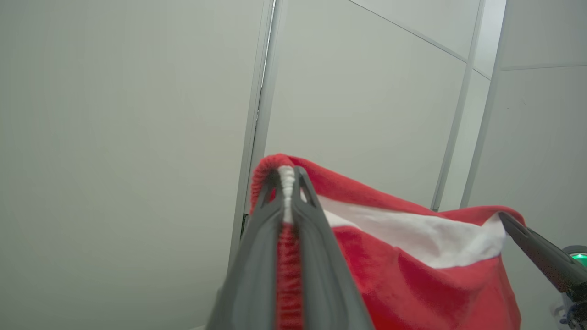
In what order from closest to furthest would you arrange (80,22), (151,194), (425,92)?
(80,22), (151,194), (425,92)

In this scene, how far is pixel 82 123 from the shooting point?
490 mm

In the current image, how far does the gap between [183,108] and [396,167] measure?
32.45 inches

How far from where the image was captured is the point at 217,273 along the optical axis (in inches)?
28.35

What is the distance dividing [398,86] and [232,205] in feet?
2.488

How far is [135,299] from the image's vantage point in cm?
61.3

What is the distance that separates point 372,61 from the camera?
0.797 meters

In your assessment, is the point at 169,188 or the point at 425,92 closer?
the point at 169,188

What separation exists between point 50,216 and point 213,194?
0.374 meters

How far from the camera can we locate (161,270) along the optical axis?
2.079 feet

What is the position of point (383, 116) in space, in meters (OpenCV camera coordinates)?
(0.356, -0.163, 0.883)

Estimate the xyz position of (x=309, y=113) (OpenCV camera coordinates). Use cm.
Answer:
(5.6, -14.9, 75.0)

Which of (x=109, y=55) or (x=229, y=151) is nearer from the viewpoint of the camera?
(x=109, y=55)

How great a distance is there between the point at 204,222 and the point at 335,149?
50.5 cm

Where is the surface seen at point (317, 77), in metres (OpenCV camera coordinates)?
(0.079, -0.264, 0.732)

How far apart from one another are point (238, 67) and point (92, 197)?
0.494 metres

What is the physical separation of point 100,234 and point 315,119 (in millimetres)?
688

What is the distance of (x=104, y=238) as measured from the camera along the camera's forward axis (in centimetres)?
55.4

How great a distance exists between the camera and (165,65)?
54.3cm

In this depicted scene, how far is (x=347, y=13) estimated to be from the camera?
0.719m

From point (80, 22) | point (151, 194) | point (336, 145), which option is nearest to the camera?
point (80, 22)

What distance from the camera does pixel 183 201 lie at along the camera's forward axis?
63.0 centimetres

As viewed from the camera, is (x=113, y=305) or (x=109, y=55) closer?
(x=109, y=55)
